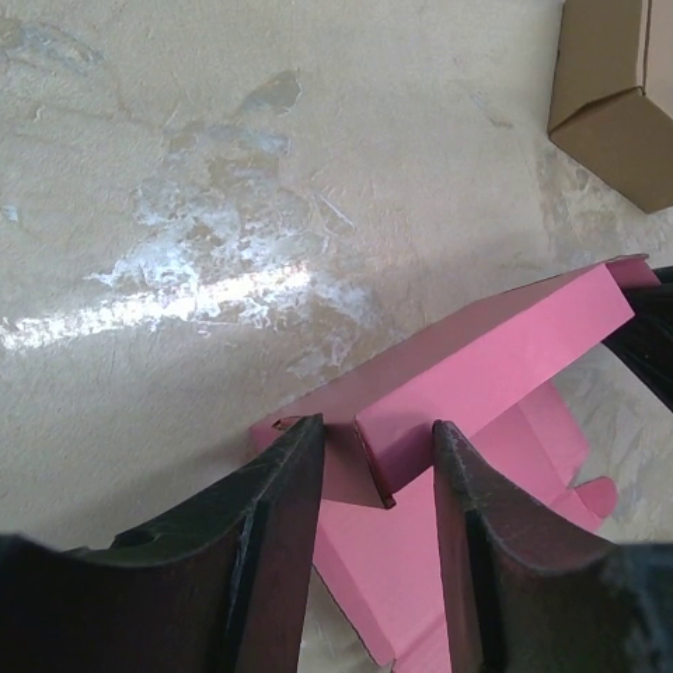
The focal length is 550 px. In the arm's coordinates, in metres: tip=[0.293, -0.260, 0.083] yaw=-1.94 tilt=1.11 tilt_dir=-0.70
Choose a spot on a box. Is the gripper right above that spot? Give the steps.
Box: at (652, 70)
Where the gripper would land: (377, 431)
Error right in the image ≈ 0.168 m
Error up in the image ≈ 0.186 m
Image right, in the arm's axes = (cos(yaw), sin(yaw)) = (cos(-1.94), sin(-1.94)) = (-0.361, -0.933)
Image up, in the arm's axes = (-sin(yaw), cos(yaw)) = (0.933, -0.361)
Move = error right × image right + error up × image up = 0.168 × (-0.361, -0.933) + 0.186 × (0.933, -0.361) = (0.113, -0.224) m
New position = tip + move = (0.293, -0.260) + (0.113, -0.224) = (0.406, -0.484) m
Length of the move = √(0.113² + (-0.224)²) = 0.251 m
Lined up (within 0.02 m)? 0.251 ≥ 0.02, so no
